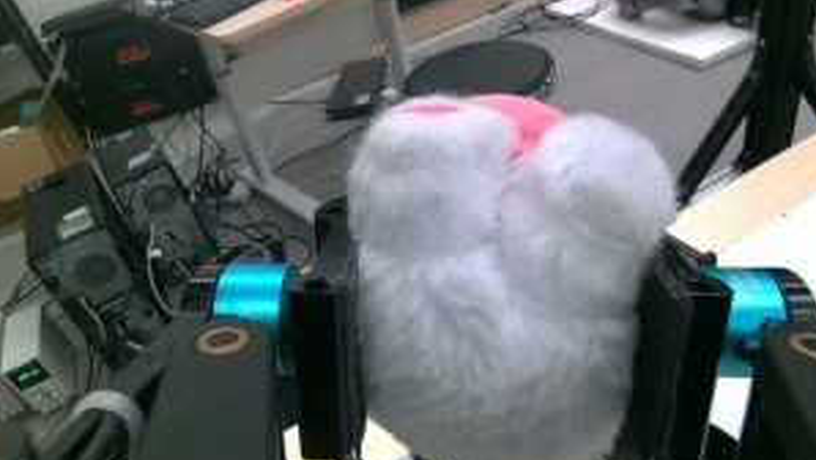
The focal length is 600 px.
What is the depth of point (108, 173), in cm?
147.4
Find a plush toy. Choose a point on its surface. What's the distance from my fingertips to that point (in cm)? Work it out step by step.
Where the fingertips would meet: at (475, 252), depth ≈ 11.4 cm
Plush toy: at (499, 297), depth ≈ 7.9 cm
Forward = object depth − fingertip depth = 7.9 − 11.4 = -3.5 cm
Right of the fingertips ≈ 0.0 cm
Down from the fingertips ≈ 0.4 cm
Distance = √(forward² + right² + down²) = √((-3.5)² + 0.0² + 0.4²) = 3.5 cm
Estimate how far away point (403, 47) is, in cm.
189.8
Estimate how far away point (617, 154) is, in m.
0.081
